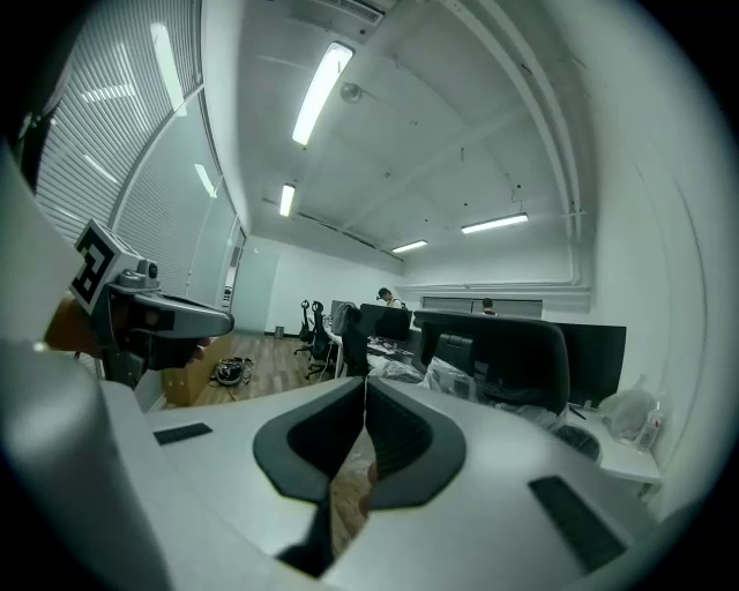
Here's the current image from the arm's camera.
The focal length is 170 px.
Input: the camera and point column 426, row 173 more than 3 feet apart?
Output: Yep.
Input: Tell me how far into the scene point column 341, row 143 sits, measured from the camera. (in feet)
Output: 7.4 feet.
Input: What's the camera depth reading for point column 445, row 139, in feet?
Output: 6.0 feet.
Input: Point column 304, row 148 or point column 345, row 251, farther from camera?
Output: Point column 345, row 251.
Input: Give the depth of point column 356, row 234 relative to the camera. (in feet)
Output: 18.4 feet.
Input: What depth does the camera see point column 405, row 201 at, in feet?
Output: 11.4 feet.
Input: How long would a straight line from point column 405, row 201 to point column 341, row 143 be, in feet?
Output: 5.8 feet.
